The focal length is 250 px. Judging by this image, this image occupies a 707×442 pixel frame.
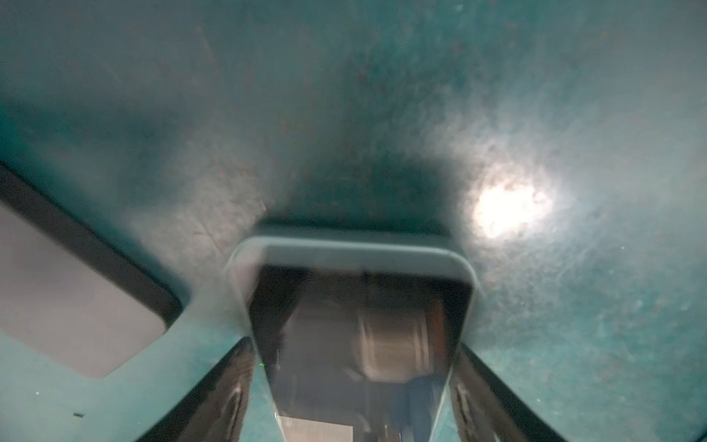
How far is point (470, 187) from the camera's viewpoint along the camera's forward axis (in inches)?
2.57

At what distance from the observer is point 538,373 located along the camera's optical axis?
9.8 centimetres

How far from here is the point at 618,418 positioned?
107mm

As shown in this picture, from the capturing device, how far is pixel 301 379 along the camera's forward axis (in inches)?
3.95

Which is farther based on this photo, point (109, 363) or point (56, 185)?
point (109, 363)

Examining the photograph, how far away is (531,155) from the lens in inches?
2.38

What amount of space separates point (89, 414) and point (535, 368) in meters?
0.243

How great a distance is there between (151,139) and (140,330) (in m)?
0.071

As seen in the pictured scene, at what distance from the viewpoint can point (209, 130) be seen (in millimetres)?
64

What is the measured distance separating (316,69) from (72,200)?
87 mm

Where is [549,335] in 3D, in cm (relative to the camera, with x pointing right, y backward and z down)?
(7.1, -8.8, 4.1)

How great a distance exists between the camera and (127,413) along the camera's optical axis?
0.476ft

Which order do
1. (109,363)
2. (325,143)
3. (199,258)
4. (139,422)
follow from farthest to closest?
(139,422), (109,363), (199,258), (325,143)

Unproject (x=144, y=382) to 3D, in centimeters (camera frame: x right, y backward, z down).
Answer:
(-10.5, -12.7, 8.2)

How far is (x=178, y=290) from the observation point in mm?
93

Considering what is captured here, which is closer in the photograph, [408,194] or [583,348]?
[408,194]

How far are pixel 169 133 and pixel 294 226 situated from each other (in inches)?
1.57

